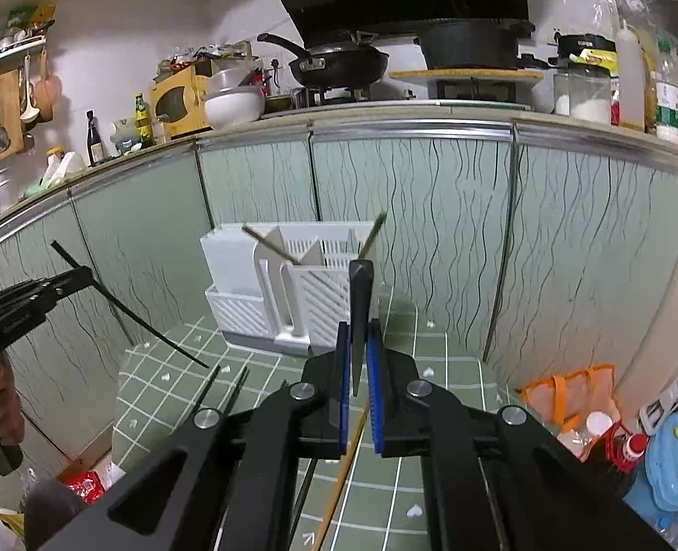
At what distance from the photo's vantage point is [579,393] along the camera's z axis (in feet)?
1.587

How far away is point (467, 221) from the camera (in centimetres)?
58.1

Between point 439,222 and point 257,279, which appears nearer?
point 257,279

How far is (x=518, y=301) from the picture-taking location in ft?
1.936

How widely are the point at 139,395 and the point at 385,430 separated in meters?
0.475

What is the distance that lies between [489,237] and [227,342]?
0.534 metres

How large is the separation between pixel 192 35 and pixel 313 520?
1906 mm

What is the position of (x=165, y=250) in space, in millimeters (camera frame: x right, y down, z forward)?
(-544, -71, 847)

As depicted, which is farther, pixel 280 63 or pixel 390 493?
pixel 280 63

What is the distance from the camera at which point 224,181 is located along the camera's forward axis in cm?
86.3

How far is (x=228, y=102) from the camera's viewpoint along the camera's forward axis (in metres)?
0.720

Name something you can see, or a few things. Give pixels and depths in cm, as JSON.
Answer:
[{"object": "orange bag", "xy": [573, 388], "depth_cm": 48.7}]

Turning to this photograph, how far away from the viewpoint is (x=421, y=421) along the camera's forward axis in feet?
0.243

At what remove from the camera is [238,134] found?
29.46 inches

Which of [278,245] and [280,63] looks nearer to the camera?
[278,245]

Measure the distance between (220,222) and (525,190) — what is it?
88.6 cm

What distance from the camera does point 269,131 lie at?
2.298ft

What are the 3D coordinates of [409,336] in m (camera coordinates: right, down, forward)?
(0.108, 0.096, 0.461)
